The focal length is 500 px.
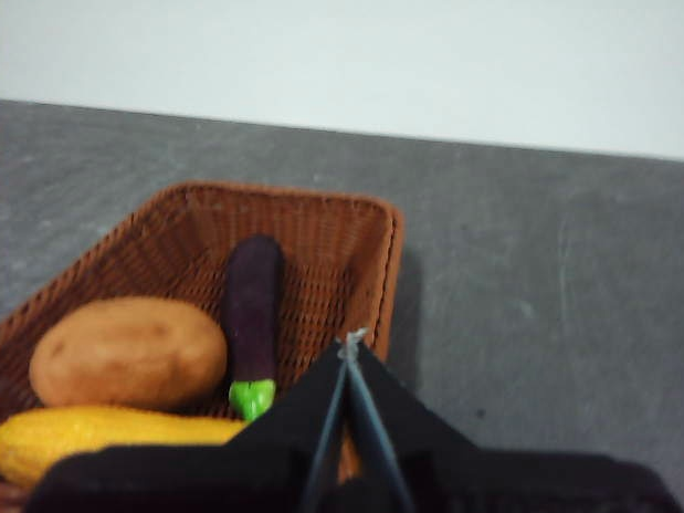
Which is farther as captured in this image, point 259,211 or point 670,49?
point 670,49

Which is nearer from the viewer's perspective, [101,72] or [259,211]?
[259,211]

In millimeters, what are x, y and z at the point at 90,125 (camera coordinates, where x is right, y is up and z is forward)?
(-353, 184, 711)

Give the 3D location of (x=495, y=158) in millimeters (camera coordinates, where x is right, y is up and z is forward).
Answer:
(206, 131, 664)

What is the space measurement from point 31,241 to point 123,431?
301 mm

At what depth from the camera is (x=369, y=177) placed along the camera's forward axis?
59.8 centimetres

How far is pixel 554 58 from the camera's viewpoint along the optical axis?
0.646 metres

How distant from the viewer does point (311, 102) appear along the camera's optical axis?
732 millimetres

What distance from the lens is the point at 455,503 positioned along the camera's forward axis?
0.052m

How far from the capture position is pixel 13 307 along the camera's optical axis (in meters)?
0.366

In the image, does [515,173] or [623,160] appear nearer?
[515,173]

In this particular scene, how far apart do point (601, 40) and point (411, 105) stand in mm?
251

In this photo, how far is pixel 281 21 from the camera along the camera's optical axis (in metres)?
0.680

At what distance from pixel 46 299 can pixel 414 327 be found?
0.763ft

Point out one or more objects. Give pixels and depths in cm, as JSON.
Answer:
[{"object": "basket", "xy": [367, 228], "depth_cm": 38.9}]

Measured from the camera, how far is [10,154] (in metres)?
0.612

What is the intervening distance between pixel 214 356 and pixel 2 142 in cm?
56.6

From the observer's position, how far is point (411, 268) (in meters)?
0.430
